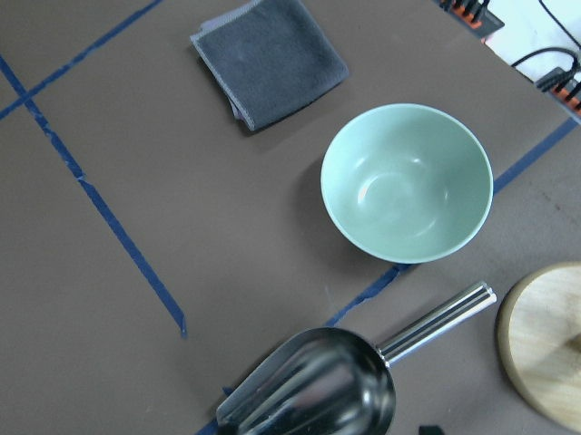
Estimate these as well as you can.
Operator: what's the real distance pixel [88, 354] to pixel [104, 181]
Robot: approximately 16.6 cm
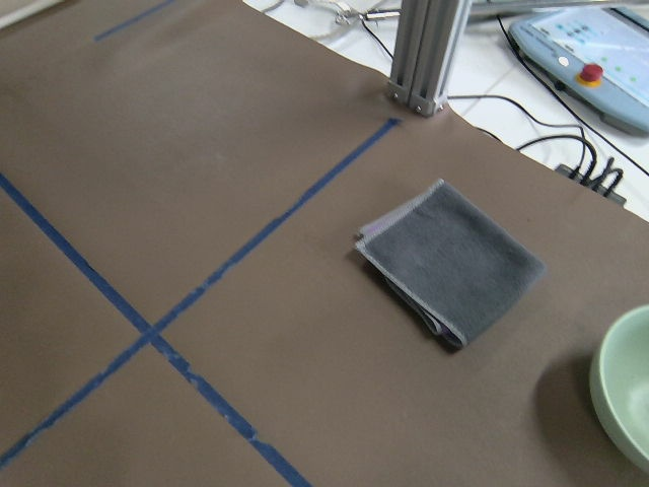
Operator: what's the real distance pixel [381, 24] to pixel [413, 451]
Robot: approximately 71.2 cm
